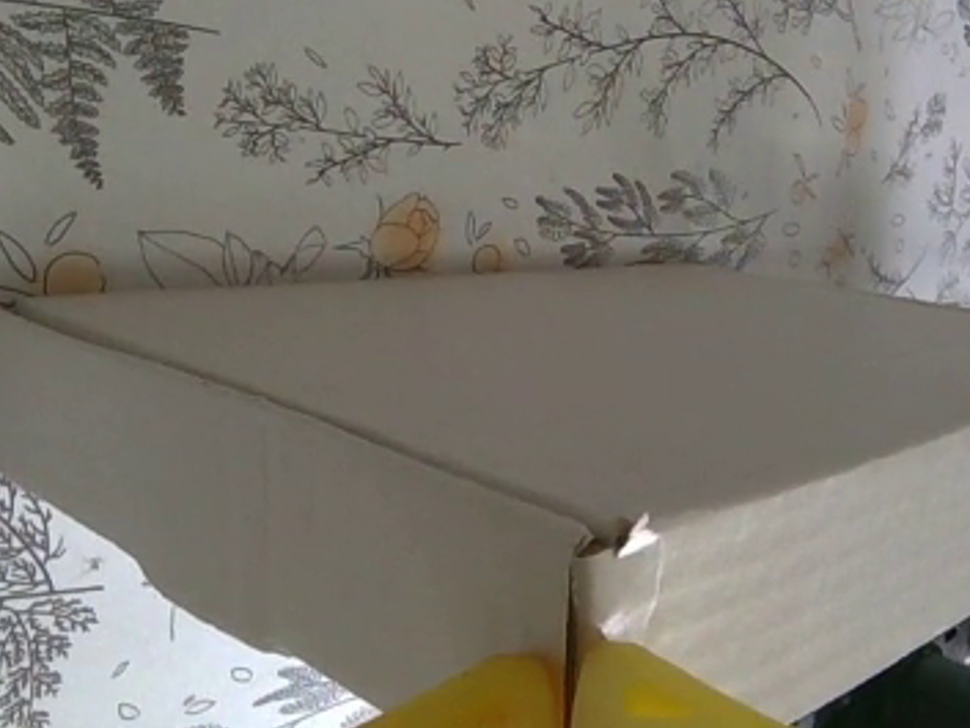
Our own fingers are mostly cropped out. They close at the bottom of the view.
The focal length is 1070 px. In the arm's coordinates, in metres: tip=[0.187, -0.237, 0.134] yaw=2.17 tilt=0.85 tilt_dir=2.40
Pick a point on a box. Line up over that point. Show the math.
Box: pixel (399, 482)
Spot straight below the gripper: (351, 591)
Error right in the image ≈ 0.002 m
Error up in the image ≈ 0.015 m
Image right, in the arm's axes = (cos(yaw), sin(yaw)) = (cos(2.17), sin(2.17)) = (-0.564, 0.826)
Image up, in the arm's axes = (-sin(yaw), cos(yaw)) = (-0.826, -0.564)
Move = error right × image right + error up × image up = 0.002 × (-0.564, 0.826) + 0.015 × (-0.826, -0.564) = (-0.014, -0.007) m
Target = tip + move = (0.187, -0.237) + (-0.014, -0.007) = (0.173, -0.244) m
Length of the move = √((-0.014)² + (-0.007)²) = 0.016 m
Already lined up (within 0.02 m)? 0.016 < 0.02, so yes
